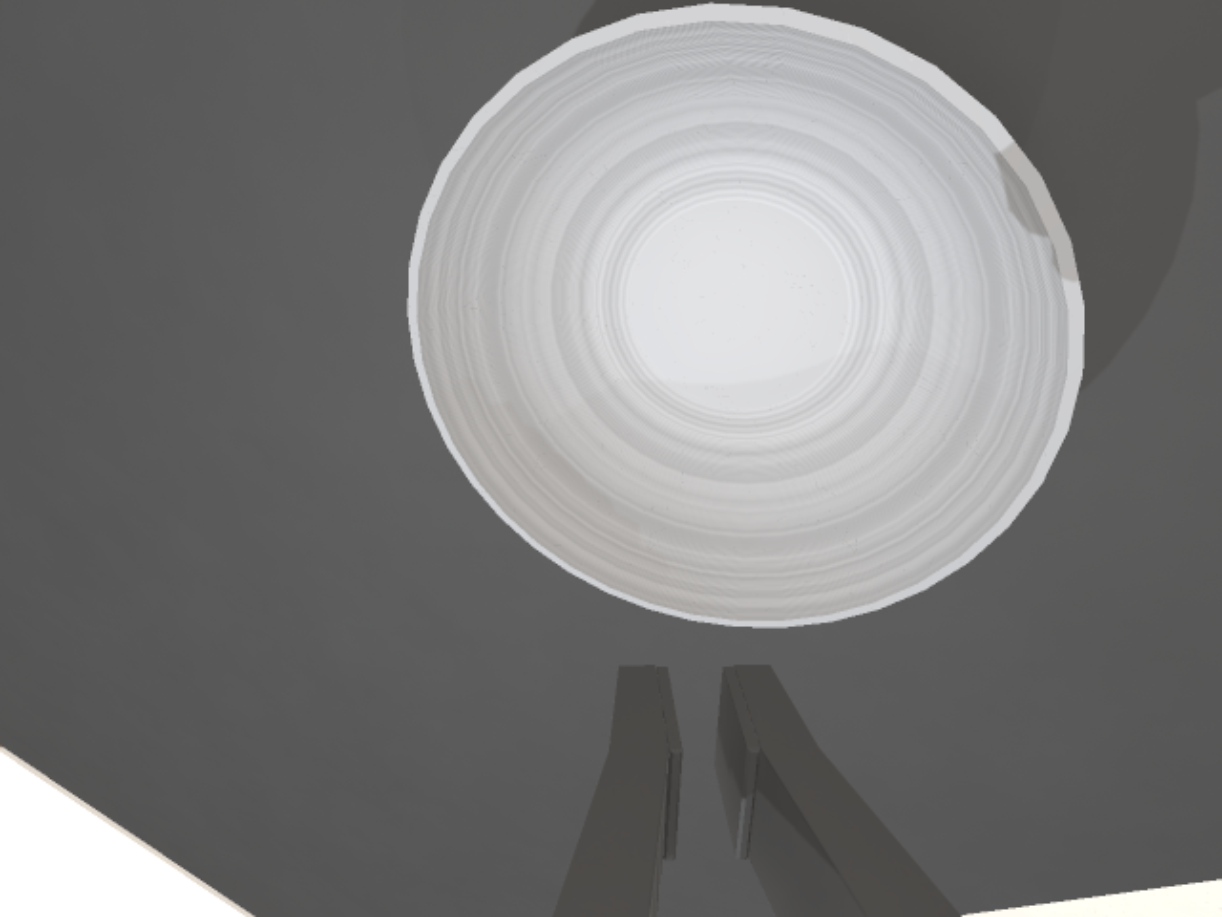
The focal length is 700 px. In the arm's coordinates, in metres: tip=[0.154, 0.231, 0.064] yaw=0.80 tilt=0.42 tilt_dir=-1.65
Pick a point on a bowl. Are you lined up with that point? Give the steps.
Bowl: pixel (745, 316)
Spot straight below the gripper: (793, 313)
Error right in the picture ≈ -0.016 m
Error up in the picture ≈ -0.003 m
Picture right, in the arm's axes = (cos(yaw), sin(yaw)) = (cos(0.80), sin(0.80)) = (0.697, 0.717)
Picture up, in the arm's axes = (-sin(yaw), cos(yaw)) = (-0.717, 0.697)
Move = error right × picture right + error up × picture up = -0.016 × (0.697, 0.717) + (-0.003) × (-0.717, 0.697) = (-0.009, -0.014) m
Target = tip + move = (0.154, 0.231) + (-0.009, -0.014) = (0.145, 0.217) m
Length of the move = √((-0.009)² + (-0.014)²) = 0.017 m
Lined up (within 0.02 m)? 0.017 < 0.02, so yes
